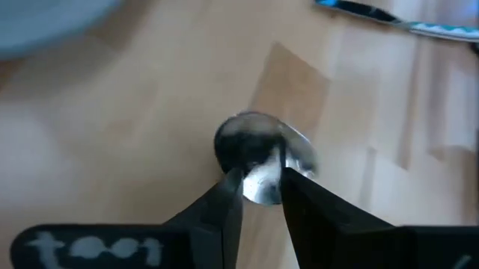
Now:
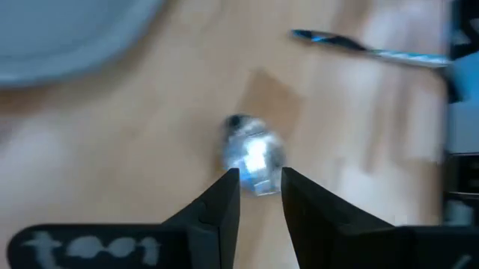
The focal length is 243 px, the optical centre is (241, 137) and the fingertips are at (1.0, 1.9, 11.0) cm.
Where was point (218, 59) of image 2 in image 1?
[228, 33]
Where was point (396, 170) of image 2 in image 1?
[433, 161]
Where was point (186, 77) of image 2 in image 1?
[191, 55]
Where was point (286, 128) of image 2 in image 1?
[311, 115]
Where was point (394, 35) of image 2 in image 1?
[426, 5]
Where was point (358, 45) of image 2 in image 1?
[391, 17]
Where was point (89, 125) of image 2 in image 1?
[72, 116]
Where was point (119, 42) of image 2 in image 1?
[102, 5]
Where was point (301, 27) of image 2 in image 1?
out of view
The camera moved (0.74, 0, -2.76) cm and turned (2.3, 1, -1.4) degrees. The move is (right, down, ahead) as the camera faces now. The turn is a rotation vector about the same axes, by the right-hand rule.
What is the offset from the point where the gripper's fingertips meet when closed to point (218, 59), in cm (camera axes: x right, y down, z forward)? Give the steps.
In image 1: (228, 33)
Lens distortion: small
With the camera's turn undone = (228, 33) rotated by (-2.3, -1, 1.4) degrees = (226, 44)
Shift in y = 44 - 59 = -15 px
Pixels from centre = 44 - 137 = -93 px
Depth = (focal length · move down - pixels from centre · move ahead) / shift = (243 · 0 - (-93) · (-2.76)) / (-15) = (0 - 256.68) / (-15) = -256.68 / (-15) = 17.1 cm
Right of the camera = (x - centre x) · depth / focal length = (218 - 241) · 17.1 / 243 = -1.6 cm
Down from the camera = (y - centre y) · depth / focal length = (59 - 137) · 17.1 / 243 = -5.5 cm
Offset = (right, down, depth) - fingertips = (-1.6, -5.5, 17.1) - (1.0, 1.9, 11.0) = (-2.6, -7.4, 6.1) cm
If I closed now, would that point be between the fingertips? no
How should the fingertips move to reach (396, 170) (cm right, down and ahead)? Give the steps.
In image 1: (433, 161)
Lens distortion: small
With the camera's turn undone = (433, 161) rotated by (-2.3, -1, 1.4) degrees = (426, 175)
Shift in x = 426 - 396 = 30 px
Pixels from centre = 426 - 241 = 185 px
Depth = (focal length · move right - pixels from centre · move ahead) / shift = (243 · 0.74 - 185 · (-2.76)) / 30 = (179.82 - (-510.6)) / 30 = 690.42 / 30 = 23.0 cm
Right of the camera ≈ 14.8 cm
Down from the camera ≈ 3.2 cm
Offset = (right, down, depth) - fingertips = (14.8, 3.2, 23.0) - (1.0, 1.9, 11.0) = (13.8, 1.3, 12.0) cm
If I closed now, would that point be between the fingertips? no
